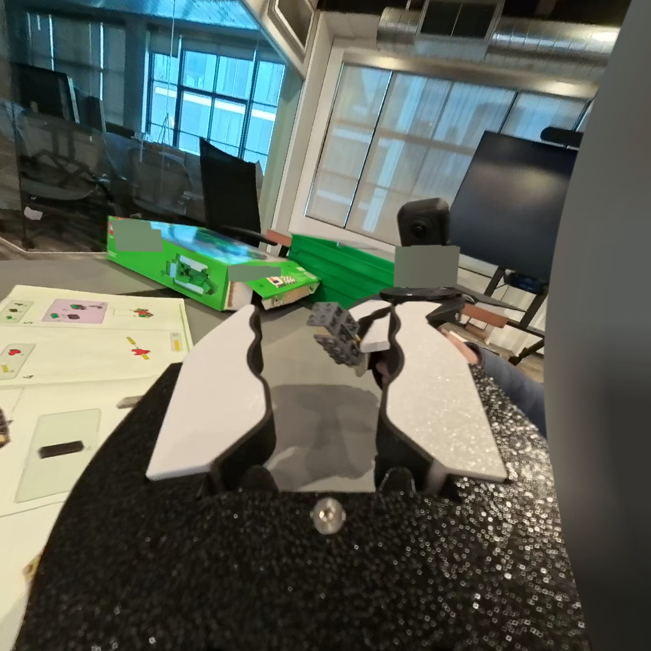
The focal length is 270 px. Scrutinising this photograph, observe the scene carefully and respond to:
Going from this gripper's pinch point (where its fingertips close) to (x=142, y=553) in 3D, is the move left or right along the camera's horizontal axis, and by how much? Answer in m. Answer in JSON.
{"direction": "left", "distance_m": 0.031}

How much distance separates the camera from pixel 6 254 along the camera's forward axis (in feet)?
5.937

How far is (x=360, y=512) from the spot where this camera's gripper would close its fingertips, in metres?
0.103

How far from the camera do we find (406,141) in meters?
3.717

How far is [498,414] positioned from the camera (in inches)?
2.89

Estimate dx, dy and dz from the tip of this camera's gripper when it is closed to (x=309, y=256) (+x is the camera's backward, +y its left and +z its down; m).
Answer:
(-0.452, 0.036, -0.141)

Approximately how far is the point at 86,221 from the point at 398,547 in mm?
3938

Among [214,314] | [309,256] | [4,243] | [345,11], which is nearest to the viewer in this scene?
[214,314]

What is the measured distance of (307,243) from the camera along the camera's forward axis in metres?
0.593

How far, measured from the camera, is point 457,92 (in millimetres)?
3398

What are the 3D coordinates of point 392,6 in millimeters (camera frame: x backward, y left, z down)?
(-3033, -747, -3541)

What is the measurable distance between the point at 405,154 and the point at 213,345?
450.2cm

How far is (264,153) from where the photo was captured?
4373mm

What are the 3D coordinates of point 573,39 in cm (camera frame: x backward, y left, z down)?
(-237.8, -215.7, -249.0)

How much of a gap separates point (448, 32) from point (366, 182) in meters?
1.679

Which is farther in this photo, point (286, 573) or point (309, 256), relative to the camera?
point (309, 256)

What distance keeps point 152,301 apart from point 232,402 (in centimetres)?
39.5

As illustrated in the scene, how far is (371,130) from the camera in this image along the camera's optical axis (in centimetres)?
383.2

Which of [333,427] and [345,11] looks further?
[345,11]

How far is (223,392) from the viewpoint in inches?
3.12

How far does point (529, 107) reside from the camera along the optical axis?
3198 millimetres

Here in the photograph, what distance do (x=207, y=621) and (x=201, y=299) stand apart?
17.63 inches

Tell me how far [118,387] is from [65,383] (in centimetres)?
3.4

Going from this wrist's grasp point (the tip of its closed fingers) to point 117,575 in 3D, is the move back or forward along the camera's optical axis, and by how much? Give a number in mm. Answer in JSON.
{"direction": "back", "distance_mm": 101}

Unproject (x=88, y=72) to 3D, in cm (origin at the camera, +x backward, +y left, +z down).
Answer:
(-404.5, 350.7, -374.8)

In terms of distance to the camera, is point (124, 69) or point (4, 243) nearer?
point (4, 243)

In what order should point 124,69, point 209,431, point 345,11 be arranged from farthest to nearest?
point 124,69, point 345,11, point 209,431
